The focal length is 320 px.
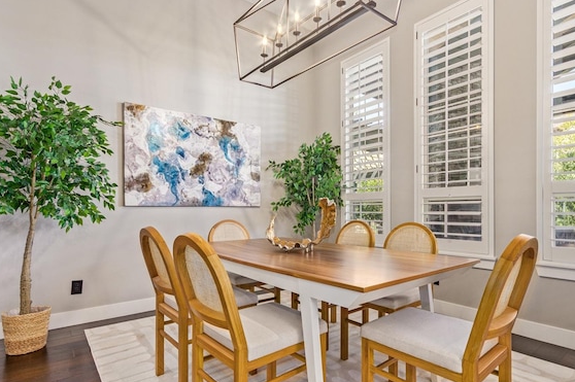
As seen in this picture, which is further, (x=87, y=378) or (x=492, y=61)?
(x=492, y=61)

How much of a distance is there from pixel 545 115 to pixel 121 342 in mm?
3679

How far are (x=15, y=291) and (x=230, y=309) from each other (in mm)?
2508

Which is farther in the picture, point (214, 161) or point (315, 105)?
point (315, 105)

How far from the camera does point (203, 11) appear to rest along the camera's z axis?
373 centimetres

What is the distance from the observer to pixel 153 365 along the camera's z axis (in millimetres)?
2102

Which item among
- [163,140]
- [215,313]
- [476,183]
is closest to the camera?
[215,313]

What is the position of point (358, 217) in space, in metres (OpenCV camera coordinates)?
(0.89, 0.34, 3.98)

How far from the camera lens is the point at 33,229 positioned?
2425mm

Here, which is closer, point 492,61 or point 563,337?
point 563,337

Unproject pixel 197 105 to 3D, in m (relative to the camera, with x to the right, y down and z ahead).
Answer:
(-0.99, -0.94, 3.63)

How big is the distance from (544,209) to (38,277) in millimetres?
4119

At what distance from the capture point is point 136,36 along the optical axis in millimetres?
3306

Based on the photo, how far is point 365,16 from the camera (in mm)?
3903

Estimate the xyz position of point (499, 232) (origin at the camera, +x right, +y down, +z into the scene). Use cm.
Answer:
(180, 35, 265)

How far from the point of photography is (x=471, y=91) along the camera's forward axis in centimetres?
287

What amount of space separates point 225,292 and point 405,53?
3.28 metres

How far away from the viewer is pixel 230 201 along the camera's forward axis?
3.79 meters

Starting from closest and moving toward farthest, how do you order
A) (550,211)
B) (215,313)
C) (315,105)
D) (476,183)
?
(215,313) → (550,211) → (476,183) → (315,105)

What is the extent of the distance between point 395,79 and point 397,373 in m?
2.91

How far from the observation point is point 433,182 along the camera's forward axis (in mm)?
3121

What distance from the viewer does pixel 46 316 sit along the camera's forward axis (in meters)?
2.42

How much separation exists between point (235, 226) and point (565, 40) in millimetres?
2987
